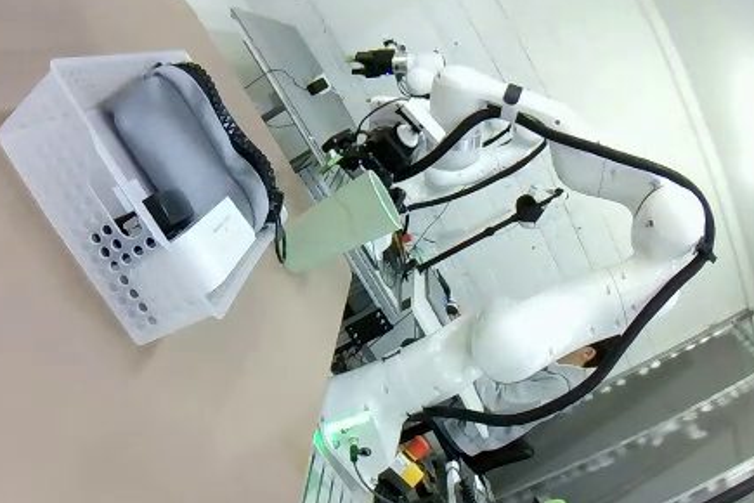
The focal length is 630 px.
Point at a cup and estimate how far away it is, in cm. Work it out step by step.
Position in the image: (344, 221)
Endpoints: (275, 247), (391, 195)
Span in pixels = √((391 − 275)² + (247 − 195)²) = 127 px
Real span ≈ 16.8 cm
Depth = focal length × real span ÷ span in pixels = 630 × 16.8 ÷ 127 = 83.3 cm
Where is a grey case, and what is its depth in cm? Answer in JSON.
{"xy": [172, 143], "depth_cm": 56.7}
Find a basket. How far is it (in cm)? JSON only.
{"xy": [103, 240], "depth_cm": 42.0}
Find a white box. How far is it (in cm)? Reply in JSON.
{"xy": [214, 240], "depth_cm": 48.3}
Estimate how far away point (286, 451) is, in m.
0.60
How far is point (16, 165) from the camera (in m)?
0.41
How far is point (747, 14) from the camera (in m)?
2.09
